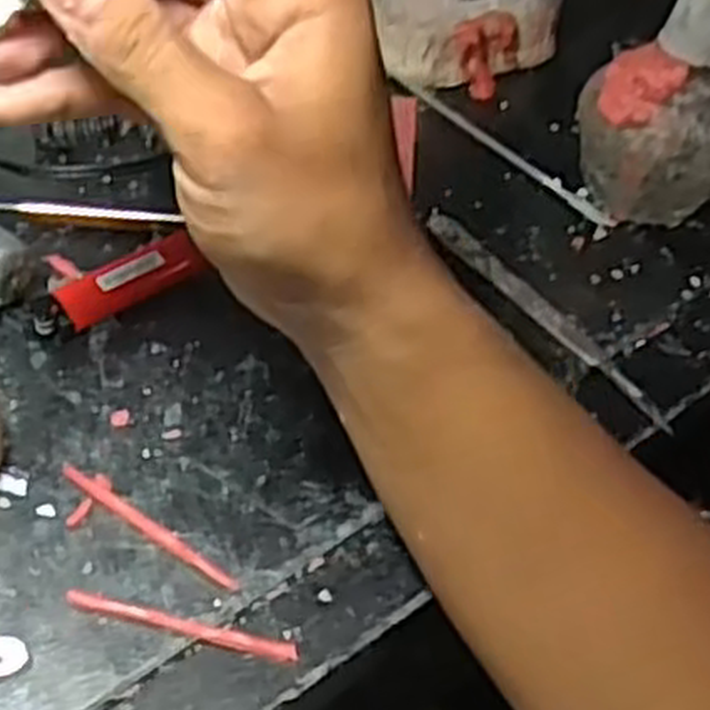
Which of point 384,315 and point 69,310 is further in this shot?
point 69,310

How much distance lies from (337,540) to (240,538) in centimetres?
3.5

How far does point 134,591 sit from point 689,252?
291mm

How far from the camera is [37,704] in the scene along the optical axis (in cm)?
35.0

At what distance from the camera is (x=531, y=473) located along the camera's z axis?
0.33m

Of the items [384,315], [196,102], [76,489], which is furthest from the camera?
[76,489]

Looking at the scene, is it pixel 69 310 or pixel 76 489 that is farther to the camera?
pixel 69 310

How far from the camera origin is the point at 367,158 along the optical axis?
0.984 feet

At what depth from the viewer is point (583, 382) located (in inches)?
18.18

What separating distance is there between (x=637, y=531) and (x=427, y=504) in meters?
0.06

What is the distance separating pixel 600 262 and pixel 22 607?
0.29 meters

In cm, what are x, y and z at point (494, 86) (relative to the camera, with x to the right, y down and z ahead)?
(6.9, -13.3, 56.4)

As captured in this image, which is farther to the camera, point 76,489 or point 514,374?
point 76,489

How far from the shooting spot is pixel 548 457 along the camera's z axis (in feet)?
1.07

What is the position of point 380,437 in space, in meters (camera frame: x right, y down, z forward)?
(0.008, 0.025, 0.341)

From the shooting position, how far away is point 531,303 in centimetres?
47.7

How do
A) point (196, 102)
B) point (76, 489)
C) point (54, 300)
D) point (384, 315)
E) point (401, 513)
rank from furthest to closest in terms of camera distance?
point (54, 300) → point (76, 489) → point (401, 513) → point (384, 315) → point (196, 102)

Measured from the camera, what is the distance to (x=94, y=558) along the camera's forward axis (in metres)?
0.38

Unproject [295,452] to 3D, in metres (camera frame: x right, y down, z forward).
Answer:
(-0.023, 0.037, 0.421)

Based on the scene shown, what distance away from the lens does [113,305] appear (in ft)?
1.47

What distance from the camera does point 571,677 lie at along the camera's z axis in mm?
346

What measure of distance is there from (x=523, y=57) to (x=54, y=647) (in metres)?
0.37

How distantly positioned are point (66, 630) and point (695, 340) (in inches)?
11.20
